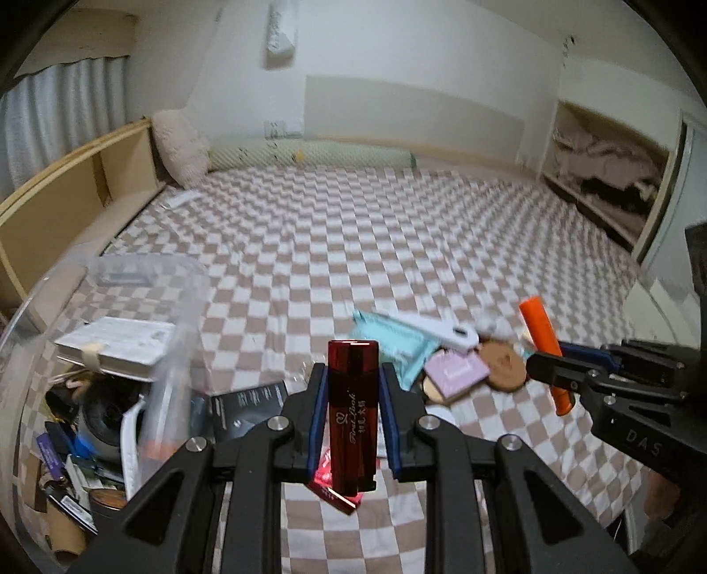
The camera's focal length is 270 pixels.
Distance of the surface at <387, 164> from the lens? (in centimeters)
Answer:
about 105 cm
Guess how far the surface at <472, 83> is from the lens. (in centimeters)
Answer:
about 88 cm
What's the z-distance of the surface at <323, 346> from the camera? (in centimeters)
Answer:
about 42 cm
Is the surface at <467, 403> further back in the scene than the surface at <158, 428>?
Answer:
yep
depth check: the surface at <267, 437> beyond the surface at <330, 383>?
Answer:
nope
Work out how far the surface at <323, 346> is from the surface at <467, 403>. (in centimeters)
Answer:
about 24 cm
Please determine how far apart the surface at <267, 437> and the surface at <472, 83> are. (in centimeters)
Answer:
about 149 cm
